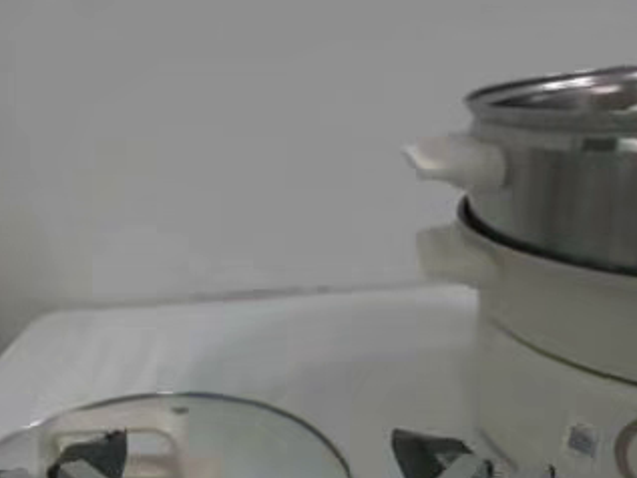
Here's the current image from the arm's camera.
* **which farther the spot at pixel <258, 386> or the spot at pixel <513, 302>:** spot at pixel <258, 386>
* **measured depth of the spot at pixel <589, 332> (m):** 0.341
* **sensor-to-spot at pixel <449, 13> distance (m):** 0.665
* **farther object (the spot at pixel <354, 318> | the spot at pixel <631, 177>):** spot at pixel <354, 318>
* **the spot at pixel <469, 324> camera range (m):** 0.635
